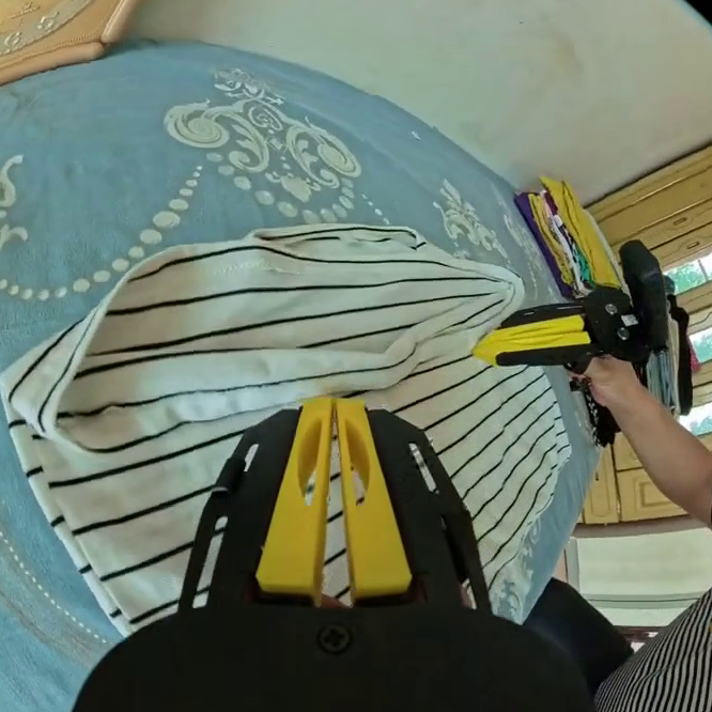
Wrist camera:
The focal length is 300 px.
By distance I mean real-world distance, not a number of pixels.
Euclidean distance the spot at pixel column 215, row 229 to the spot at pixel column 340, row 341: 5.7 inches
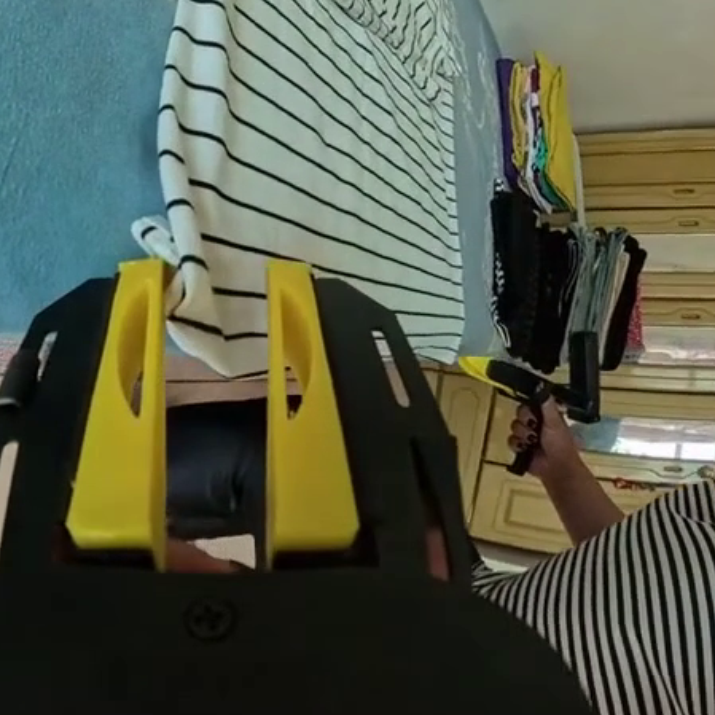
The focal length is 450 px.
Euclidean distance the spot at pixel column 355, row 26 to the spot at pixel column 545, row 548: 95.6 inches
